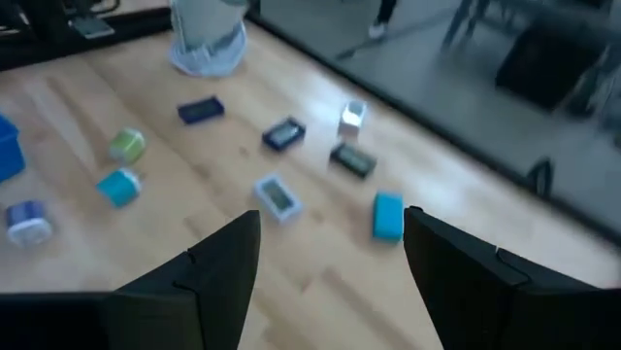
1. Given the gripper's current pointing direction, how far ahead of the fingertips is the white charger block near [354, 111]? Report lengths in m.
Roughly 0.441 metres ahead of the tips.
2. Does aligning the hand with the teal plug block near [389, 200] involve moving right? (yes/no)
yes
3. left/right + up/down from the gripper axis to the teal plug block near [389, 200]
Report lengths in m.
You'd move 0.094 metres to the right and 0.123 metres down.
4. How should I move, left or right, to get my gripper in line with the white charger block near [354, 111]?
right
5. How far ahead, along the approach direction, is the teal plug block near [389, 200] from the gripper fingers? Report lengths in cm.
Estimated 27.8 centimetres.
